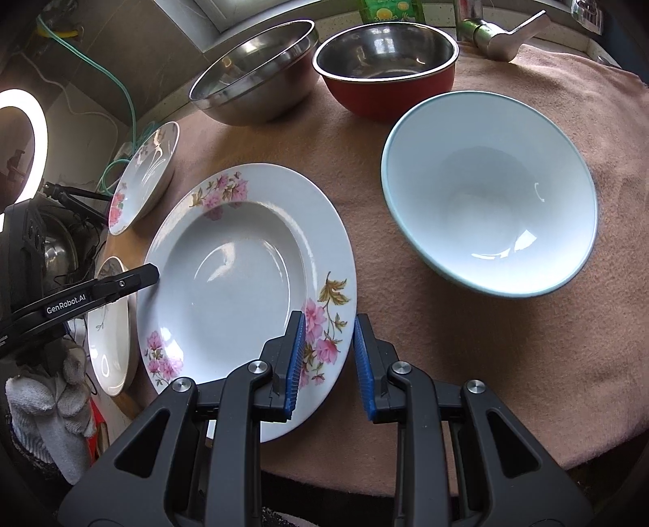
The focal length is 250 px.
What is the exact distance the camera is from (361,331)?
10.5 cm

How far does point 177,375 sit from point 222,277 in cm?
9.0

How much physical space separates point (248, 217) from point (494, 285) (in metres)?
0.158

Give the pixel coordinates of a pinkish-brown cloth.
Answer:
(467, 345)

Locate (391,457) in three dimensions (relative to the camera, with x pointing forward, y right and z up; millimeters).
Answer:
(112, 40, -124)

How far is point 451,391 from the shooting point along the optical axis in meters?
0.069

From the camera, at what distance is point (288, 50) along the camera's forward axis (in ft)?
0.470

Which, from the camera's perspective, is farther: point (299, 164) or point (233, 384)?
point (299, 164)

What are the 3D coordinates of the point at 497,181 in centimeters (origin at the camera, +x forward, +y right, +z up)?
(11.6, 10.0, 4.4)

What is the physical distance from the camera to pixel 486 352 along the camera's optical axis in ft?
0.368

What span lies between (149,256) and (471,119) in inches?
10.72

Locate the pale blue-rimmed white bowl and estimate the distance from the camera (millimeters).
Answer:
(491,195), 120 millimeters

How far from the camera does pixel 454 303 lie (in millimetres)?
127

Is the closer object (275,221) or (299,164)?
(275,221)

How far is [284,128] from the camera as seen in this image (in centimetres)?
21.4

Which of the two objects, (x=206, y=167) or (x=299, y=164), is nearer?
(x=299, y=164)

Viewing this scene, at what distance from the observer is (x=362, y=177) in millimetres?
168

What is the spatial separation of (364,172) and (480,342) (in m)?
0.135

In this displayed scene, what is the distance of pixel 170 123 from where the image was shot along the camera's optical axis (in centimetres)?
26.7
